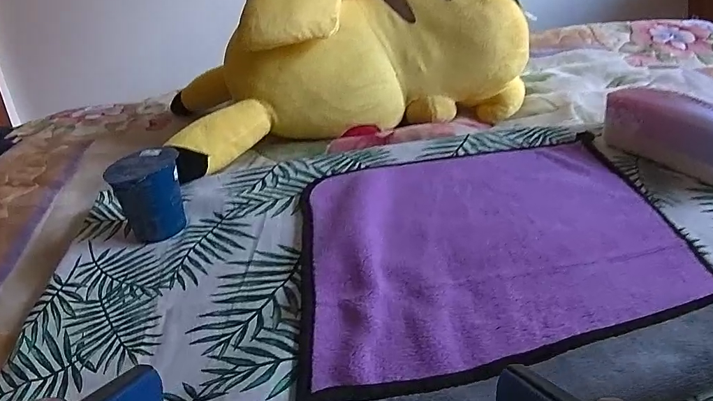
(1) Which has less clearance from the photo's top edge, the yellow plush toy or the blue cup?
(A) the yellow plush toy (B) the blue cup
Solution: (A) the yellow plush toy
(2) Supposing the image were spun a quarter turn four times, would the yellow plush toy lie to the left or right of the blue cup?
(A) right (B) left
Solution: (A) right
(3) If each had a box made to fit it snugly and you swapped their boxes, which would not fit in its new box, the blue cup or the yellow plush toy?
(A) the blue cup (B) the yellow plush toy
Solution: (B) the yellow plush toy
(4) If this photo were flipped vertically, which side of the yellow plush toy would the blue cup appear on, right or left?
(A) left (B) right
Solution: (A) left
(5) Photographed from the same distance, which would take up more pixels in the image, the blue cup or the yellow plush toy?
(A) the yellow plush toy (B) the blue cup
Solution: (A) the yellow plush toy
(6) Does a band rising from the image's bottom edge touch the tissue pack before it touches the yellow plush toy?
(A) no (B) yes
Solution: (B) yes
